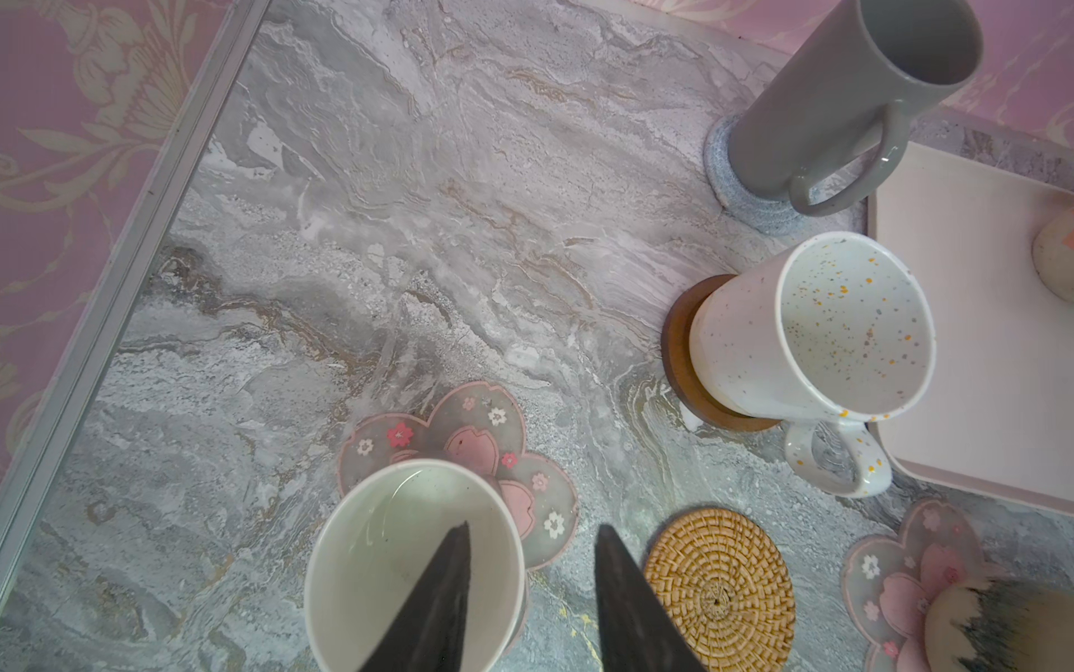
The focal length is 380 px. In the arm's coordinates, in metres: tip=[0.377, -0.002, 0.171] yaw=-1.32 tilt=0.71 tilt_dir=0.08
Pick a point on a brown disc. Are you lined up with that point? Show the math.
Brown disc: pixel (677, 349)
Spot straight below the gripper: (506, 496)
Error right in the image: about 0.128 m
Error up in the image: about 0.076 m
Image right, in the arm's axes = (cos(yaw), sin(yaw)) = (cos(-1.32), sin(-1.32)) = (0.248, -0.969)
Image up, in the arm's axes = (-sin(yaw), cos(yaw)) = (0.969, 0.248)
Move = error right * image right + error up * image up = 0.128 * (0.248, -0.969) + 0.076 * (0.969, 0.248) = (0.105, -0.105) m
Goal = tip + move = (0.377, -0.002) + (0.105, -0.105) = (0.482, -0.107) m
Length of the move = sqrt(0.105^2 + (-0.105)^2) = 0.148 m
Lined up (within 0.02 m)? 0.148 >= 0.02, so no
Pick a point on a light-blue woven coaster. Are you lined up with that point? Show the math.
Light-blue woven coaster: pixel (750, 203)
Spot straight below the gripper: (506, 496)
Error right in the image: about 0.205 m
Error up in the image: about 0.190 m
Image right, in the arm's axes = (cos(yaw), sin(yaw)) = (cos(-1.32), sin(-1.32)) = (0.248, -0.969)
Image up, in the arm's axes = (-sin(yaw), cos(yaw)) = (0.969, 0.248)
Move = error right * image right + error up * image up = 0.205 * (0.248, -0.969) + 0.190 * (0.969, 0.248) = (0.235, -0.152) m
Goal = tip + move = (0.377, -0.002) + (0.235, -0.152) = (0.612, -0.154) m
Length of the move = sqrt(0.235^2 + (-0.152)^2) = 0.280 m
Lined up (within 0.02 m)? 0.280 >= 0.02, so no
